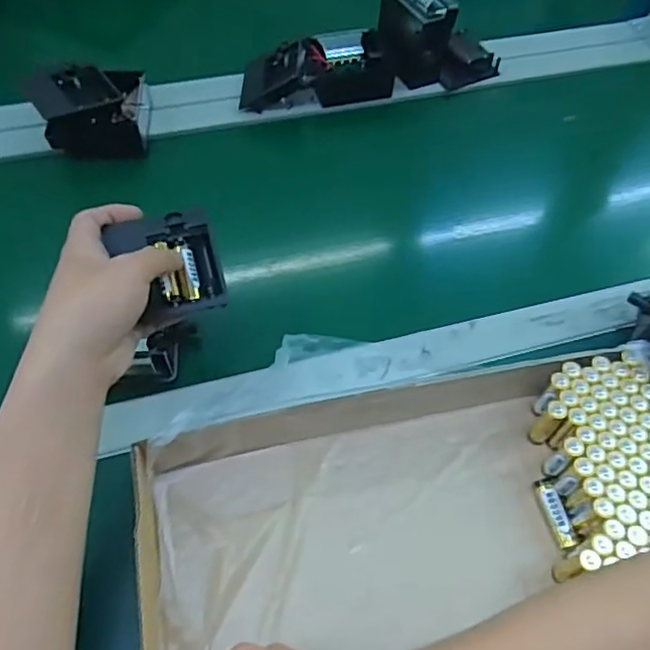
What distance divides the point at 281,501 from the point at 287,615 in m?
0.07

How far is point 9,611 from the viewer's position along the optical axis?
306mm

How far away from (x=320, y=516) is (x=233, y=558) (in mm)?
65

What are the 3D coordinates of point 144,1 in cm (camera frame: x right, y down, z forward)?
(-27.5, -49.3, 89.7)

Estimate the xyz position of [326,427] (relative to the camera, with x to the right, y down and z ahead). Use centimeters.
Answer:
(0.1, 7.6, 44.0)

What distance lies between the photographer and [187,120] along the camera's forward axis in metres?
0.66

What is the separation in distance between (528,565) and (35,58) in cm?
93.4

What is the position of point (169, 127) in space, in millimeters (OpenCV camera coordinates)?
(-170, -216, 642)

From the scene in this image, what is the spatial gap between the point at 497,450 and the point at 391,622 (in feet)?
0.48

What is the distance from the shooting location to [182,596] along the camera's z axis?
38.4cm

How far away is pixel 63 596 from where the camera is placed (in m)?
0.33

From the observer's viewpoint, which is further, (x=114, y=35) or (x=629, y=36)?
(x=114, y=35)

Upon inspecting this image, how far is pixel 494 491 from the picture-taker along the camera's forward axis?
0.44 metres

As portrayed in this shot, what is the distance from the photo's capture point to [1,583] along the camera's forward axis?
0.30 meters

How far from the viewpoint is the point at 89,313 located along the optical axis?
35.5 cm

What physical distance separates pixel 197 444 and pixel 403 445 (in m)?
0.15

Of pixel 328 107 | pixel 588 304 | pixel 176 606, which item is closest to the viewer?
pixel 176 606

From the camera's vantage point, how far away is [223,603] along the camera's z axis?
0.39 m

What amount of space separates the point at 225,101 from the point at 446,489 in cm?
49.1

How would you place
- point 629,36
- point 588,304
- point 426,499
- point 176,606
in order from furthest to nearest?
point 629,36
point 588,304
point 426,499
point 176,606

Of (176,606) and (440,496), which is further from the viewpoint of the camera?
(440,496)

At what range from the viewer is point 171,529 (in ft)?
1.34

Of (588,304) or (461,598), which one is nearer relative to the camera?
(461,598)
